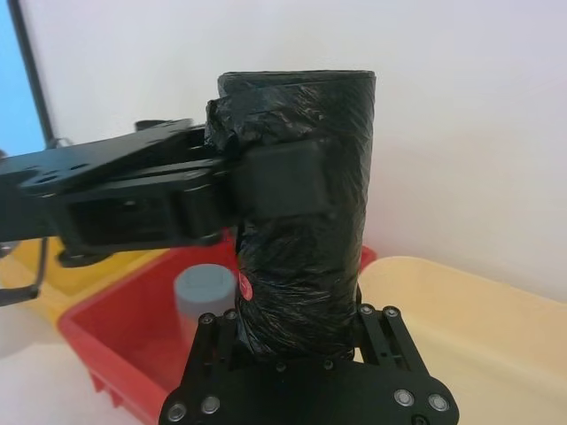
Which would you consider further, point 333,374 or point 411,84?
point 411,84

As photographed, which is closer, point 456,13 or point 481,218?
point 456,13

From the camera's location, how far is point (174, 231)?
8.5cm

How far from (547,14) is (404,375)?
0.972ft

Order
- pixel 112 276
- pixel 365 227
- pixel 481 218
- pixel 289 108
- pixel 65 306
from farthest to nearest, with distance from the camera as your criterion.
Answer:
pixel 365 227 → pixel 481 218 → pixel 112 276 → pixel 65 306 → pixel 289 108

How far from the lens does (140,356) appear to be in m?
0.314

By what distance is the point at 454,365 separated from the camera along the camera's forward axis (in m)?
0.320

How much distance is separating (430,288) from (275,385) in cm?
27.8

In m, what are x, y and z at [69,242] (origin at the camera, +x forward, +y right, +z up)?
(0.093, -0.058, -0.008)

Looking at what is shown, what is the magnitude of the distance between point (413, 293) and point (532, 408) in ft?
0.420

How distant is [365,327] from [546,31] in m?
0.277

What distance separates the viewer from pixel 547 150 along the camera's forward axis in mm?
290

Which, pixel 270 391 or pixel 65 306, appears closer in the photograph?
pixel 270 391

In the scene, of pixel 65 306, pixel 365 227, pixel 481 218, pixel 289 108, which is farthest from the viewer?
pixel 365 227

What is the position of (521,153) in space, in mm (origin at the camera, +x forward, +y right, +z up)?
(302, 207, 52)

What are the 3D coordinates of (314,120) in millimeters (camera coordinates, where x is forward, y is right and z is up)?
(90, 7, 24)

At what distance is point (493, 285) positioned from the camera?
0.309m

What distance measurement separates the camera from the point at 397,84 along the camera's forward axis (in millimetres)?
342

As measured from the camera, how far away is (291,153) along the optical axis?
0.088 metres

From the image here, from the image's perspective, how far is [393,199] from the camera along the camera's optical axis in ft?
1.284

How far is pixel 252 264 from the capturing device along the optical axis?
0.113 metres

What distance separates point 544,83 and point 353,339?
274 mm

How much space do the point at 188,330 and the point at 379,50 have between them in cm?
31.4
